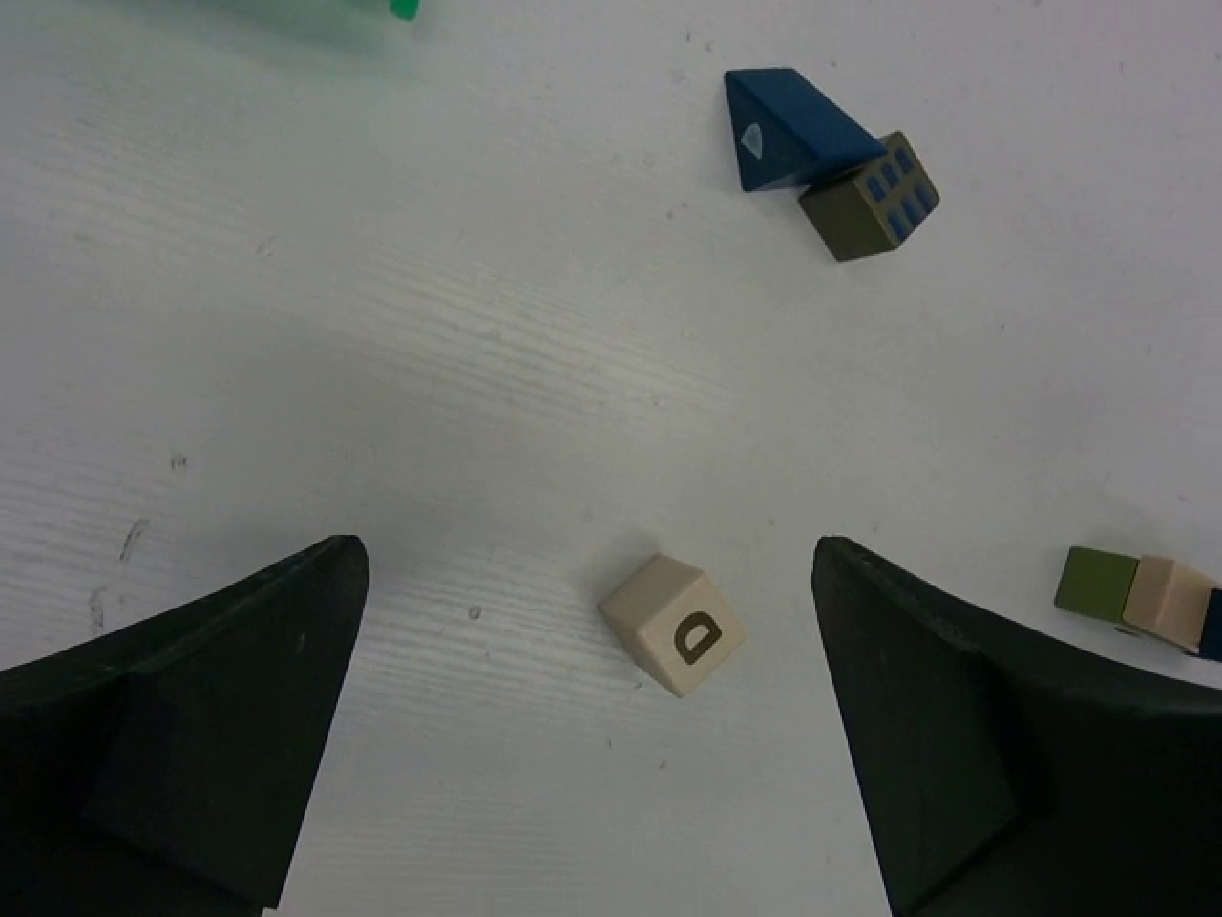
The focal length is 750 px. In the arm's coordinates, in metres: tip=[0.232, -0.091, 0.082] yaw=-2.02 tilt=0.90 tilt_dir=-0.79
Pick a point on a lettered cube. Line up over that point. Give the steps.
Lettered cube: pixel (669, 623)
Where the gripper would land: (477, 539)
Gap right in the picture ≈ 0.053 m
Gap up in the picture ≈ -0.024 m
Picture right, in the arm's axes = (cos(yaw), sin(yaw)) = (cos(-2.02), sin(-2.02)) = (-0.434, -0.901)
Picture up, in the arm's axes = (-sin(yaw), cos(yaw)) = (0.901, -0.434)
Move = gap right * picture right + gap up * picture up = 0.053 * (-0.434, -0.901) + (-0.024) * (0.901, -0.434) = (-0.045, -0.037) m
Goal = tip + move = (0.232, -0.091) + (-0.045, -0.037) = (0.187, -0.128) m
Length of the move = sqrt((-0.045)^2 + (-0.037)^2) = 0.058 m
Lined up before moving (within 0.02 m)? 0.058 >= 0.02, so no
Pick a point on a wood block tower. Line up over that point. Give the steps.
Wood block tower: pixel (1131, 591)
Where the gripper would land: (477, 539)
Gap right in the picture ≈ 0.282 m
Gap up in the picture ≈ -0.030 m
Picture right, in the arm's axes = (cos(yaw), sin(yaw)) = (cos(-2.02), sin(-2.02)) = (-0.434, -0.901)
Picture up, in the arm's axes = (-sin(yaw), cos(yaw)) = (0.901, -0.434)
Move = gap right * picture right + gap up * picture up = 0.282 * (-0.434, -0.901) + (-0.030) * (0.901, -0.434) = (-0.149, -0.241) m
Goal = tip + move = (0.232, -0.091) + (-0.149, -0.241) = (0.083, -0.332) m
Length of the move = sqrt((-0.149)^2 + (-0.241)^2) = 0.283 m
Lined up before moving (within 0.02 m)? 0.283 >= 0.02, so no
